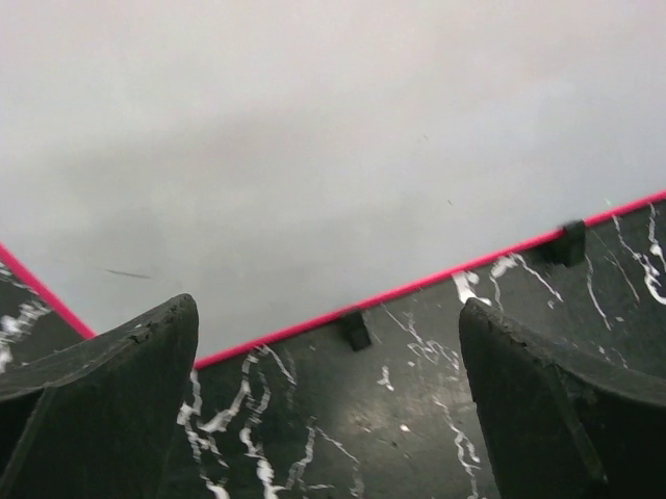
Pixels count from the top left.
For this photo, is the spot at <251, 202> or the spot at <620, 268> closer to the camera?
the spot at <251, 202>
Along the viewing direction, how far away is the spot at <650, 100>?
about 23.3 cm
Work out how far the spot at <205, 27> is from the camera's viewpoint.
about 16.2 cm
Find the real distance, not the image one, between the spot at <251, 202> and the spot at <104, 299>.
about 9.5 cm
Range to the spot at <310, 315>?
about 27.7 cm
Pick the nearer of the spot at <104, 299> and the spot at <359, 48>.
the spot at <359, 48>
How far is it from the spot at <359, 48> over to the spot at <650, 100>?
about 16.5 cm
